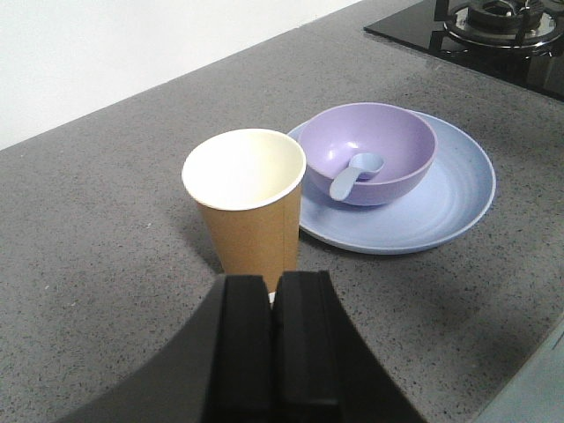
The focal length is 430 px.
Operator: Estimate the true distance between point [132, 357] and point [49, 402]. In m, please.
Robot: 0.064 m
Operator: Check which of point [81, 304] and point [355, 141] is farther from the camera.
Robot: Point [355, 141]
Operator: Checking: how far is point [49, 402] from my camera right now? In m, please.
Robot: 0.327 m
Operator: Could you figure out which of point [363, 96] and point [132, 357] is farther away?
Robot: Point [363, 96]
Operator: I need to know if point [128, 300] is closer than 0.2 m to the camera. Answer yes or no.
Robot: No
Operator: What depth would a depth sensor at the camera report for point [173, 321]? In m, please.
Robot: 0.367 m
